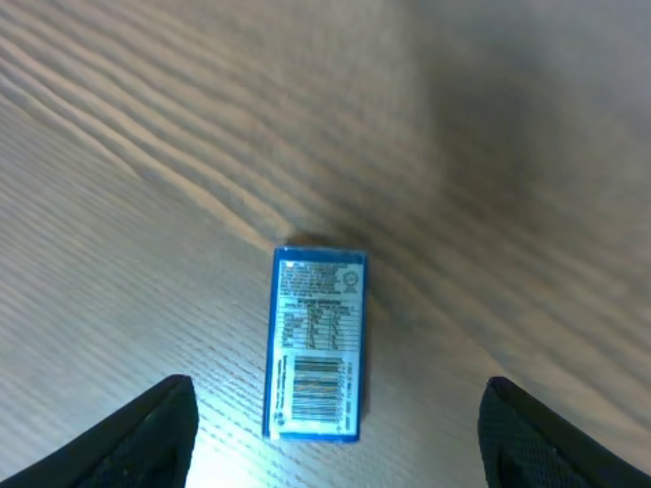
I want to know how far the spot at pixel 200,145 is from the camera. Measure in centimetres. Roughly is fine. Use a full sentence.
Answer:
From the lens, the spot at pixel 200,145 is about 21 cm away.
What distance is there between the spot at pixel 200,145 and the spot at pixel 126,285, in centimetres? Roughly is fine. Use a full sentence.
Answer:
Taking depth into account, the spot at pixel 200,145 and the spot at pixel 126,285 are 7 cm apart.
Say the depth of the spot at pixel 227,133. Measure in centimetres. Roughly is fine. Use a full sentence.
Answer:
From where the picture was taken, the spot at pixel 227,133 is about 21 cm away.
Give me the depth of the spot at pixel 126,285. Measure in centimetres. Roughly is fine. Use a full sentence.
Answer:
From where the picture was taken, the spot at pixel 126,285 is about 20 cm away.
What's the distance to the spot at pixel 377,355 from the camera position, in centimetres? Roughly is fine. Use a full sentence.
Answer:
From the viewpoint of this photo, the spot at pixel 377,355 is 20 cm away.
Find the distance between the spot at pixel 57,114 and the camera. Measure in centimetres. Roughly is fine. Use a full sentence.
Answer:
The spot at pixel 57,114 sits 22 cm from the camera.
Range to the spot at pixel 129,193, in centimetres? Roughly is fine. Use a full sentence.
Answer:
The distance between the camera and the spot at pixel 129,193 comes out to 21 cm.
